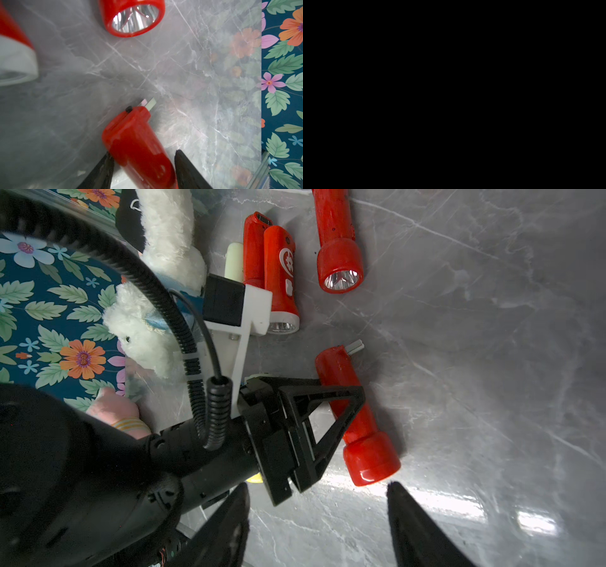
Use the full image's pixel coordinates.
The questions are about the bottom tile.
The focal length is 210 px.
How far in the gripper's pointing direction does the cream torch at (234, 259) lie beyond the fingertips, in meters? 0.270 m
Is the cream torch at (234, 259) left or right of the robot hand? left
